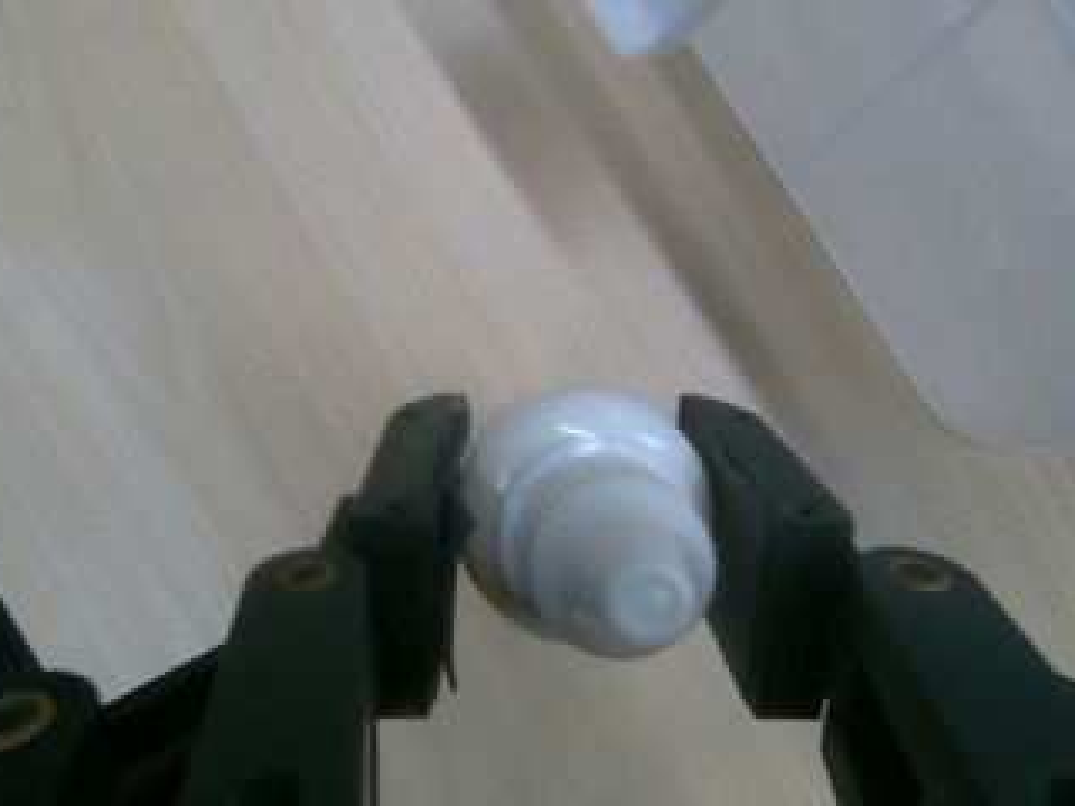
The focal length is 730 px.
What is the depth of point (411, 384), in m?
0.178
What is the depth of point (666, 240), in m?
0.182
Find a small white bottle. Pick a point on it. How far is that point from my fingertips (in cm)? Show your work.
Where the fingertips would meet: at (557, 445), depth ≈ 11.2 cm
Small white bottle: at (582, 478), depth ≈ 7.5 cm
Forward = object depth - fingertip depth = 7.5 - 11.2 = -3.7 cm
Right of the fingertips ≈ 0.0 cm
Down from the fingertips ≈ 0.1 cm
Distance = √(forward² + right² + down²) = √((-3.7)² + 0.0² + 0.1²) = 3.7 cm
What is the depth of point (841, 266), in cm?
18.1
